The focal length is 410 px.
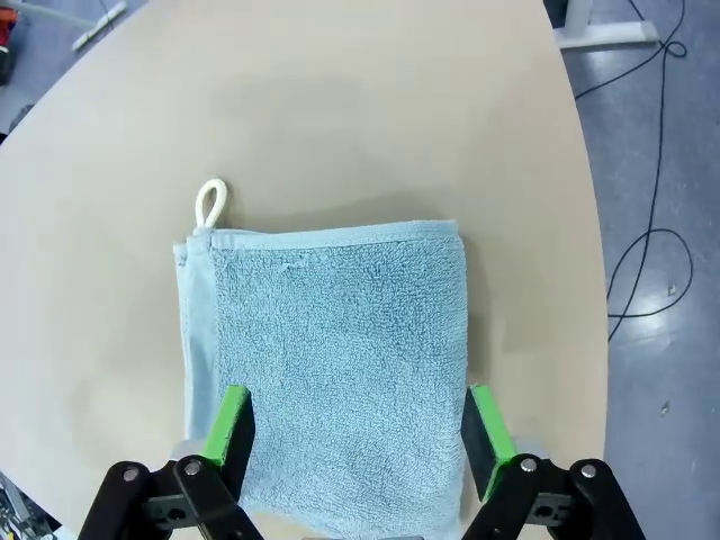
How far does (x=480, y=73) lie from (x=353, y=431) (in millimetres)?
182

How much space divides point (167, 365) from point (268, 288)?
131 mm

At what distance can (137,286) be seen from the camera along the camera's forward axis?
0.272 metres

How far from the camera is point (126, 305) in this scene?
281 mm

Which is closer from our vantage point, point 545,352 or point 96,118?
point 545,352

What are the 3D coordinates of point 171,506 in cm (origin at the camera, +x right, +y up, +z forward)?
(-5.0, -6.0, 8.7)

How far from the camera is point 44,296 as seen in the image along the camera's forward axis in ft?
1.125

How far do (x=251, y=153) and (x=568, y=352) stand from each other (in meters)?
0.199

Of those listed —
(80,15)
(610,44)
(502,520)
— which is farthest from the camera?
(80,15)

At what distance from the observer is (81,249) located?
11.83 inches

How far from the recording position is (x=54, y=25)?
5.754ft

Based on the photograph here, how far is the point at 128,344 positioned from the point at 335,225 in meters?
0.205

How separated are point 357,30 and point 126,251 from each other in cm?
22.5

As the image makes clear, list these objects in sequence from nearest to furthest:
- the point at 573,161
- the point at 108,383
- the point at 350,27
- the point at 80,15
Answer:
the point at 573,161 → the point at 350,27 → the point at 108,383 → the point at 80,15

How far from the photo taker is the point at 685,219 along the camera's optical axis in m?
0.827

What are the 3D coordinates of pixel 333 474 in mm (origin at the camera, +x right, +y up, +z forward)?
(-14, -97, 188)

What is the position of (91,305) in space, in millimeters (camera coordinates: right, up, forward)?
(-236, -23, 302)

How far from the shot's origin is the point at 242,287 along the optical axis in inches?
8.18

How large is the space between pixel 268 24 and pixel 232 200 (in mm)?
112

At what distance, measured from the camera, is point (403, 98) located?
18.8 centimetres

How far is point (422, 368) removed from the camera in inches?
6.77

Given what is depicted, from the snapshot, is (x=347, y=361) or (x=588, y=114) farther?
(x=588, y=114)
